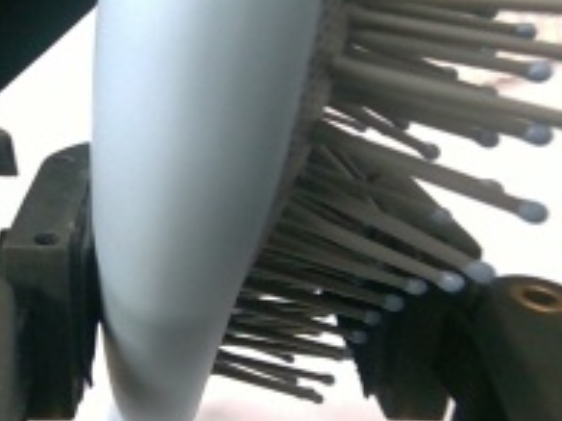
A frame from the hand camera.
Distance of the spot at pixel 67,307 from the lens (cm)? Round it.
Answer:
Looks like 7 cm.
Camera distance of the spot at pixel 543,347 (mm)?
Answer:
The depth is 70 mm.
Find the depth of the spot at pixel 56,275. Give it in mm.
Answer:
Depth: 73 mm.
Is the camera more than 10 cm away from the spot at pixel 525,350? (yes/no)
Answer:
no
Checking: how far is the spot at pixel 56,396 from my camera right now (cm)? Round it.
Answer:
The camera is 8 cm from the spot at pixel 56,396.
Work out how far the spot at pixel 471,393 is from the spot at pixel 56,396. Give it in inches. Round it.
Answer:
Around 2 in.
